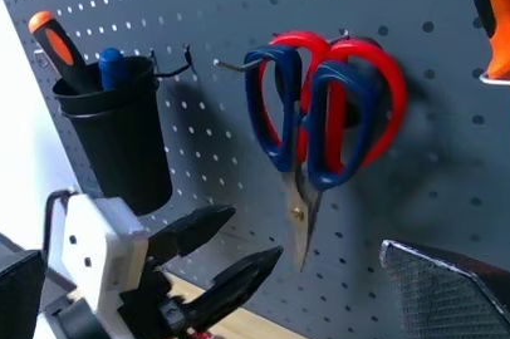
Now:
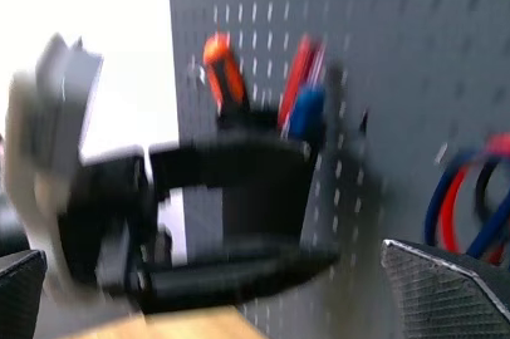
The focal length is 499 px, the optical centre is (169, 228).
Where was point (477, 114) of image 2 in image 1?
[265, 22]
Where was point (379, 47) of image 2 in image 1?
out of view
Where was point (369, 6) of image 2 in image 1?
out of view
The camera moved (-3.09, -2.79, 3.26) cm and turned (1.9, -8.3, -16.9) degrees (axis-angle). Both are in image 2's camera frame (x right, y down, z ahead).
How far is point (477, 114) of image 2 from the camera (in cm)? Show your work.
Match in image 1: (265, 22)
Lens distortion: too large to triangulate
Depth by eye ≈ 27.2 cm
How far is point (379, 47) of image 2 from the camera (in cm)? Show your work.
Match in image 1: out of view, so can't triangulate
Depth by eye ≈ 32.0 cm
